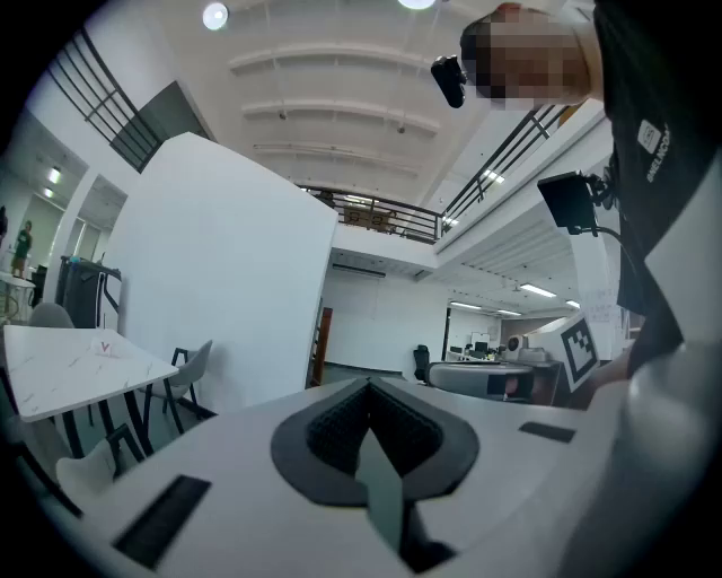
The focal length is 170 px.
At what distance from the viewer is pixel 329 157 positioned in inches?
178.02

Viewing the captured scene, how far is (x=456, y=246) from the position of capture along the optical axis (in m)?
2.399

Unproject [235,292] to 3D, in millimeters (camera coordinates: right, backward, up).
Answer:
(-1043, -1203, -11)

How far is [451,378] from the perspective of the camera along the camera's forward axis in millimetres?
138

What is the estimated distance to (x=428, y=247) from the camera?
3.010m

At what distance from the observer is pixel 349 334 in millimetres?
3980

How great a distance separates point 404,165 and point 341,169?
207.8 cm

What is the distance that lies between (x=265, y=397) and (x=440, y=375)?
1.510m

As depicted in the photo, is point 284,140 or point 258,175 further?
point 284,140

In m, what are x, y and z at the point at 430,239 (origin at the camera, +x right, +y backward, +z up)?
(1.374, -3.230, 1.049)

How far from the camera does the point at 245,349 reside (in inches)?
45.43

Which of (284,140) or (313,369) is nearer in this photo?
(313,369)

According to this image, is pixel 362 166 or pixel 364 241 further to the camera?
pixel 362 166

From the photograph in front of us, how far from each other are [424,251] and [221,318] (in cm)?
311.6

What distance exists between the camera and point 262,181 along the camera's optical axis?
1.395 metres

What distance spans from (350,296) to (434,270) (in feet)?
6.619

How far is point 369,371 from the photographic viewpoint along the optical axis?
387.9 centimetres

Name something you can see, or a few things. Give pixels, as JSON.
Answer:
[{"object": "table", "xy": [68, 373]}, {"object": "chair", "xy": [193, 368]}]
